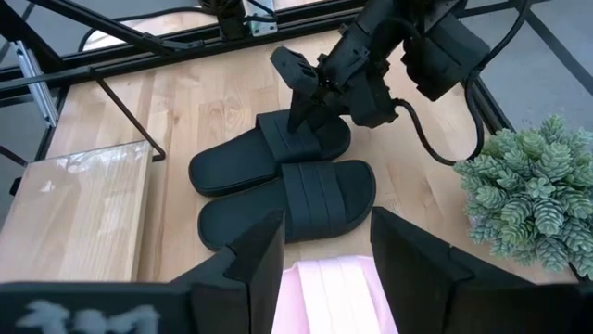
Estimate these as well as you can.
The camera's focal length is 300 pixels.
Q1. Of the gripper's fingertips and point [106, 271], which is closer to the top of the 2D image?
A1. the gripper's fingertips

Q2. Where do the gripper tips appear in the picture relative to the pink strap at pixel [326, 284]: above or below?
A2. above

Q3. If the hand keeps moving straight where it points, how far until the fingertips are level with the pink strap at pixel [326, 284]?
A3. ~153 mm

